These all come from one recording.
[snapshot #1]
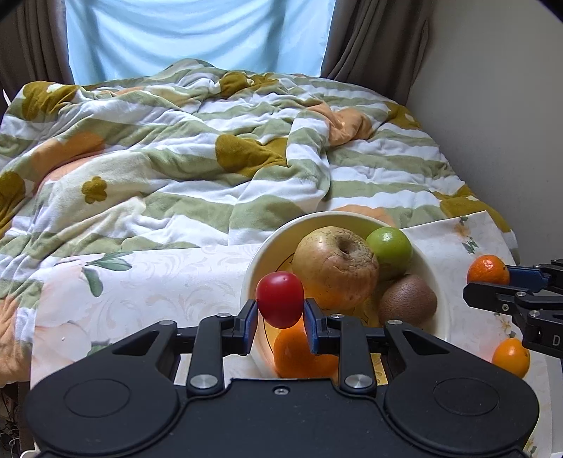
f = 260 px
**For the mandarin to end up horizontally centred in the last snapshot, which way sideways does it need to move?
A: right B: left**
B: left

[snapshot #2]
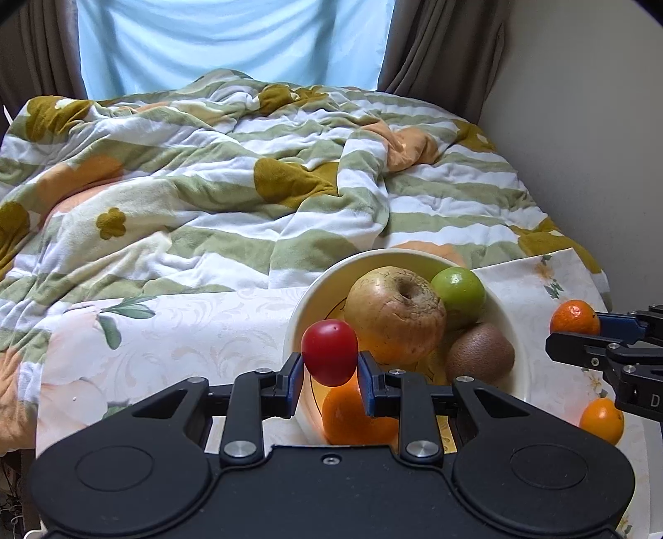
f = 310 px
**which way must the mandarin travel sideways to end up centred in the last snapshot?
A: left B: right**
A: left

